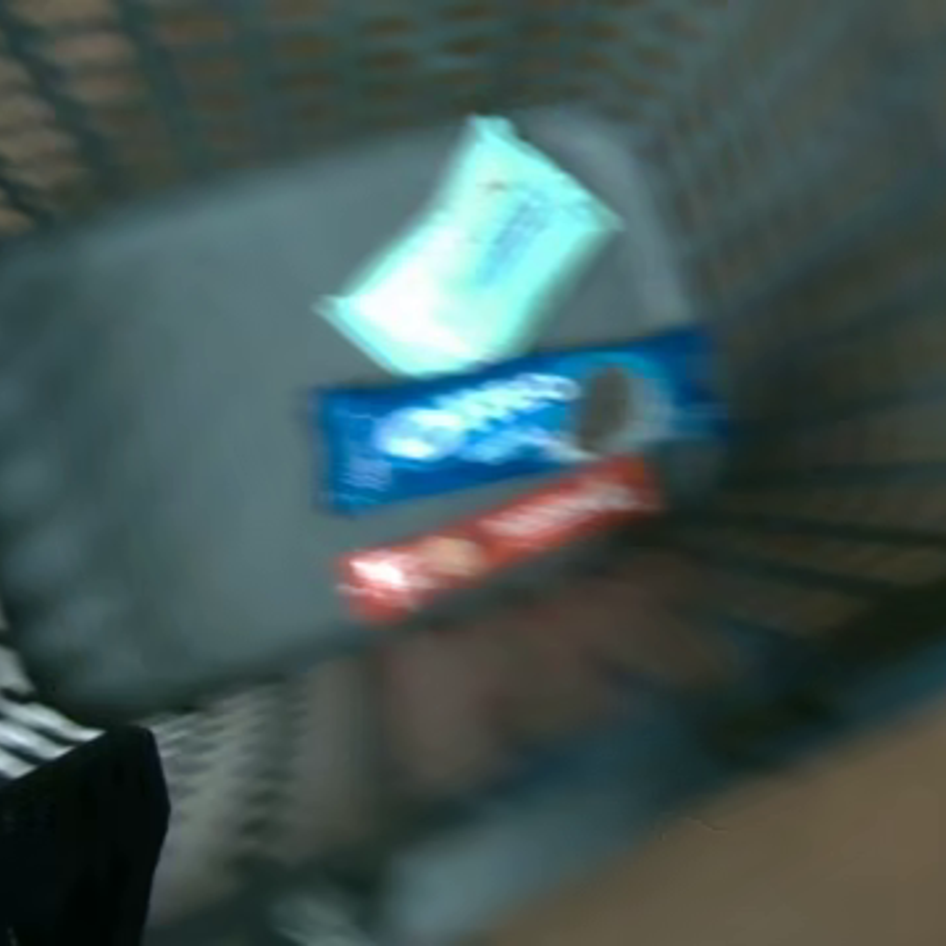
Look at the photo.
If the red packet at 392,576 is going to bump into the blue biscuit packet at 545,411 by moving sideways, it has to move which way in the picture, right or left?
(1) right
(2) left
=> 1
In Hebrew reading order, which of the blue biscuit packet at 545,411 or the red packet at 392,576 would be read last?
(1) the red packet
(2) the blue biscuit packet
=> 1
